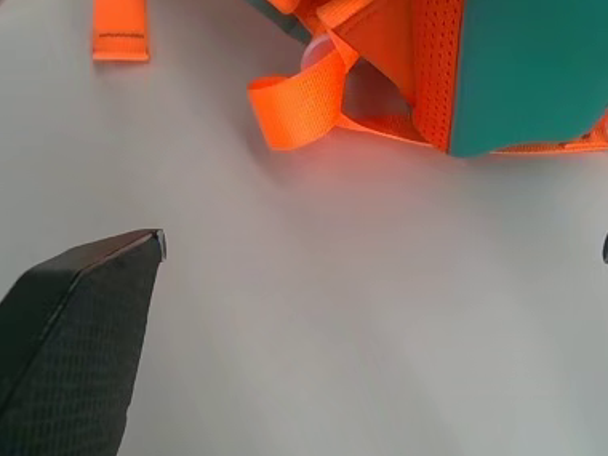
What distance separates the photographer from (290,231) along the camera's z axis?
0.20m

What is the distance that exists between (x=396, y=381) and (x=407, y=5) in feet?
0.33

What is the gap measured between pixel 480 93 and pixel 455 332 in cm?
6.7

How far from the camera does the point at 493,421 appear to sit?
0.539ft

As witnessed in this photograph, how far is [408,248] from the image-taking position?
191mm

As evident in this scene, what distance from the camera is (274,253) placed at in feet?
0.64

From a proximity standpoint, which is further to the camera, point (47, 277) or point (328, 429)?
point (328, 429)

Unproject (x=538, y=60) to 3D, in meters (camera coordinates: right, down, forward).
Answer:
(0.059, -0.042, 0.153)

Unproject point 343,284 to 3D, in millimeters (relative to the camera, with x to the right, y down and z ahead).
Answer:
(12, 16, 188)

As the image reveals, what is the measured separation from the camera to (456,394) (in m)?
0.17

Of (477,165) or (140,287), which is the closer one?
(140,287)

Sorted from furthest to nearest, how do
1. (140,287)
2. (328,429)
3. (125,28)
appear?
(125,28) → (328,429) → (140,287)

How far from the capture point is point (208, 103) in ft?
0.73

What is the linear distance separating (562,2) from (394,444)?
4.59 inches

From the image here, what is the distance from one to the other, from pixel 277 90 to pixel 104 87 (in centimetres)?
7.9

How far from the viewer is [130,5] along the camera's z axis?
0.23m

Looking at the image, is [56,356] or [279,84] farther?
[279,84]

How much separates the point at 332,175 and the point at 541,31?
0.08 metres

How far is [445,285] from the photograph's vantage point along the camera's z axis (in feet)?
0.60

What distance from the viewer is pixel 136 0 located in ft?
0.78

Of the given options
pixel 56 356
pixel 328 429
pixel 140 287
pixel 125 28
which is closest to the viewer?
pixel 56 356

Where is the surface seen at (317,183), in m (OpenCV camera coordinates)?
(0.005, -0.015, 0.205)
